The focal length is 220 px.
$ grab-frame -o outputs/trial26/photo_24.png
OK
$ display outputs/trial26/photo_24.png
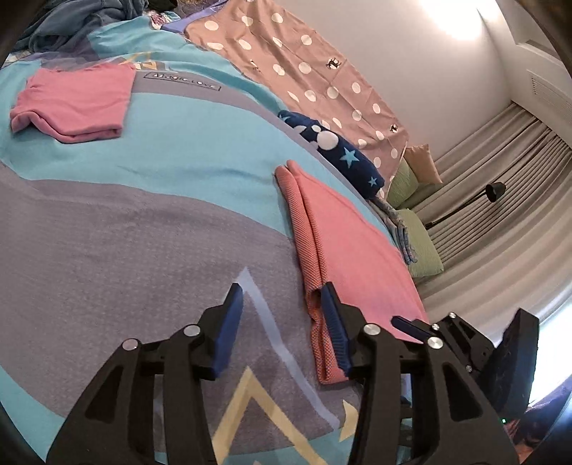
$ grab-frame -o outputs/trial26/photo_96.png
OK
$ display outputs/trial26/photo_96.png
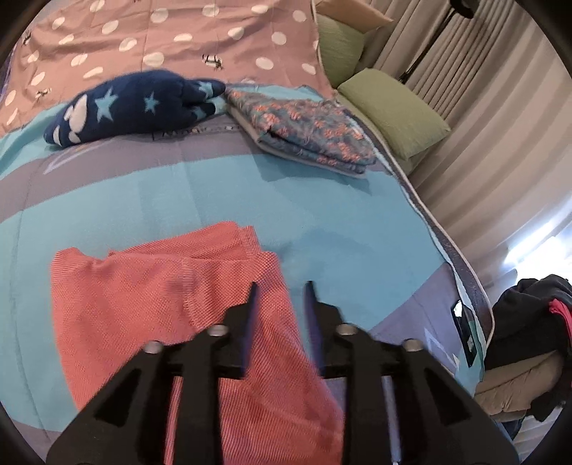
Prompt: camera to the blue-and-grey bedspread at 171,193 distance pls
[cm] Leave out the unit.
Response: 20.2

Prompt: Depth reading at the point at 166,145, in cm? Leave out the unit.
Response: 23.9

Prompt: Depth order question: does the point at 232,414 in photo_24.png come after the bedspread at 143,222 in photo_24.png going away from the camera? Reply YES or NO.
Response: NO

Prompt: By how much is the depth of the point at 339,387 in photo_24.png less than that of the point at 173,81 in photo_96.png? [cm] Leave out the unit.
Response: 7.9

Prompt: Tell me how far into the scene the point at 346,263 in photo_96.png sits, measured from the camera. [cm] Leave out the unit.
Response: 22.5

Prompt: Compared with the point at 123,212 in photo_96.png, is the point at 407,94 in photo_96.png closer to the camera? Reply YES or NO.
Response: NO

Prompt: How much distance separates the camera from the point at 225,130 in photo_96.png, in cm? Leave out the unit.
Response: 29.1

